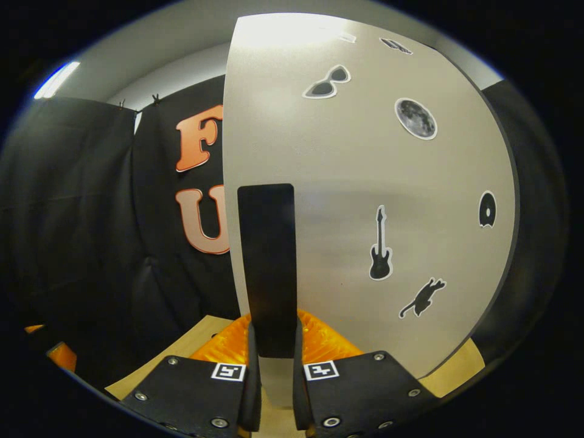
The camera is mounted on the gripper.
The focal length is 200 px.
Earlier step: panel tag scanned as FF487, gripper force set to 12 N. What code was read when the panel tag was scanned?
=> The panel tag was scanned as FF487.
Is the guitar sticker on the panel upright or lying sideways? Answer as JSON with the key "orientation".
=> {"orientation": "upright"}
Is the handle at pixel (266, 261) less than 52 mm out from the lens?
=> Nope.
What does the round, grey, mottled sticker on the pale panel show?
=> It shows a full moon.
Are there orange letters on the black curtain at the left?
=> Yes, orange letters are on the black curtain.
